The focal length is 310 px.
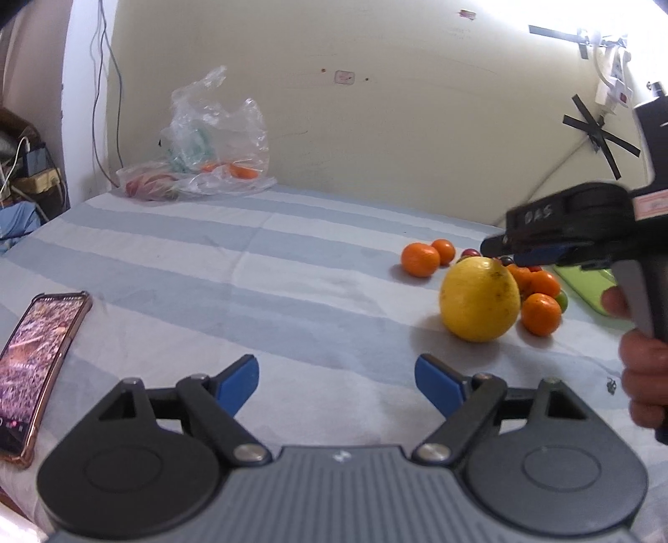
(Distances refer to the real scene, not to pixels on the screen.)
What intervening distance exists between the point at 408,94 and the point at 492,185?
0.221 m

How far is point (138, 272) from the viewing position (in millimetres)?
248

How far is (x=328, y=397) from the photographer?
17.3 centimetres

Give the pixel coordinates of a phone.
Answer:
[36, 359]

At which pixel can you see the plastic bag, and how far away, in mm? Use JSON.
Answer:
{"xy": [209, 142], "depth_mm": 464}

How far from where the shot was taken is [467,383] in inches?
4.01

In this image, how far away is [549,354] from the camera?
0.719ft

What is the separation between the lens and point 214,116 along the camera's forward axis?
454 millimetres

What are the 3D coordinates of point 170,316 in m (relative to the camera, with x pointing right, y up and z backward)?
(-0.128, -0.022, -0.209)

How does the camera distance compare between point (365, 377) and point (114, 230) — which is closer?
point (365, 377)

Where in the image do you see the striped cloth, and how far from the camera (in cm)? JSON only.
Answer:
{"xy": [249, 266], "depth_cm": 28.0}

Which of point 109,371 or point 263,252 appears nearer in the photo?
point 109,371

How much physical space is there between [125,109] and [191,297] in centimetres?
59.9

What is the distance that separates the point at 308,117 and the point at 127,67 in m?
0.459

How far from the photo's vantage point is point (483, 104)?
0.428 metres

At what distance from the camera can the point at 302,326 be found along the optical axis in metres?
0.221

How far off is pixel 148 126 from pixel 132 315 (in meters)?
0.537

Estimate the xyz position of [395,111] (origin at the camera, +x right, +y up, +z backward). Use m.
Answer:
(0.093, 0.298, -0.463)

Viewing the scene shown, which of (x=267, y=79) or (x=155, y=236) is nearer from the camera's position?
(x=155, y=236)

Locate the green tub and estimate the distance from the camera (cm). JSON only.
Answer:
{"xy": [584, 285], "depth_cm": 30.6}

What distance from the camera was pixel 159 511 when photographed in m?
0.036
